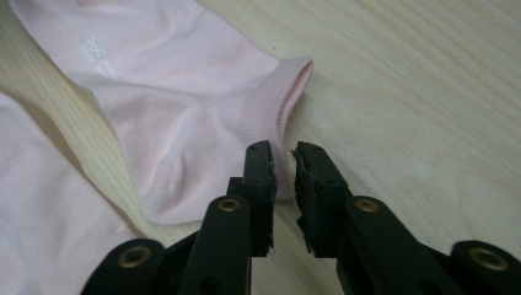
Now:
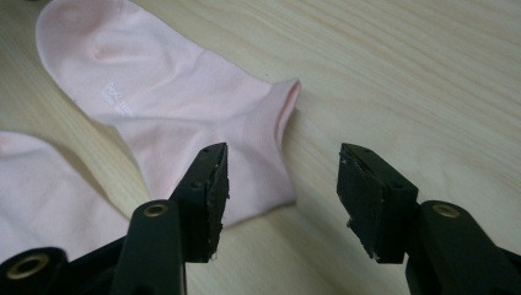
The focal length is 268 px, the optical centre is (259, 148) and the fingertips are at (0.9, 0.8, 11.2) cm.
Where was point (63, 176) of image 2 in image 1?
[30, 141]
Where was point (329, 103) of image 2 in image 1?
[342, 91]
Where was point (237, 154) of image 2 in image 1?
[231, 137]
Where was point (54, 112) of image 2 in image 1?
[25, 63]
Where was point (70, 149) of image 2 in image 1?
[42, 109]
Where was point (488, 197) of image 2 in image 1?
[502, 216]
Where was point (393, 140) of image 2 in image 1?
[408, 141]
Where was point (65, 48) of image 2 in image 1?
out of view
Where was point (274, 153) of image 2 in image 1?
[275, 143]
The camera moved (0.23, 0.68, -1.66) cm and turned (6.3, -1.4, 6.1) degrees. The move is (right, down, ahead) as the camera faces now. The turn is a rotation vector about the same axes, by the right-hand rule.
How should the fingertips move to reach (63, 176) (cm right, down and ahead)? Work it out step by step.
In image 1: (30, 141)
Lens distortion: small
With the camera's turn undone = (30, 141) rotated by (-6.3, 1.4, -6.1) degrees = (41, 194)
Disparity in x = 41 - 63 = -22 px
Pixels from centre = 41 - 259 = -218 px
Depth = (focal length * move right - pixels from centre * move ahead) / disparity = (268 * 0.23 - (-218) * (-1.66)) / (-22) = (61.64 - 361.88) / (-22) = -300.24 / (-22) = 13.6 cm
Right of the camera: about -10.1 cm
Down from the camera: about 1.4 cm
Offset = (right, down, depth) - fingertips = (-10.1, 1.4, 13.6) - (0.9, 0.8, 11.2) = (-11.0, 0.6, 2.4) cm
Is that point where the fingertips would close? no
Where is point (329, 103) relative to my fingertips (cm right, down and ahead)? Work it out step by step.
In image 1: (342, 91)
Lens distortion: small
With the camera's turn undone = (342, 91) rotated by (-6.3, 1.4, -6.1) degrees = (343, 112)
Disparity in x = 343 - 329 = 14 px
Pixels from centre = 343 - 259 = 84 px
Depth = (focal length * move right - pixels from centre * move ahead) / disparity = (268 * 0.23 - 84 * (-1.66)) / 14 = (61.64 - (-139.44)) / 14 = 201.08 / 14 = 14.4 cm
Right of the camera = (x - centre x) * depth / focal length = (329 - 259) * 14.4 / 268 = 3.8 cm
Down from the camera = (y - centre y) * depth / focal length = (103 - 148) * 14.4 / 268 = -2.4 cm
Offset = (right, down, depth) - fingertips = (3.8, -2.4, 14.4) - (0.9, 0.8, 11.2) = (2.9, -3.2, 3.2) cm
Is that point where the fingertips would close? no
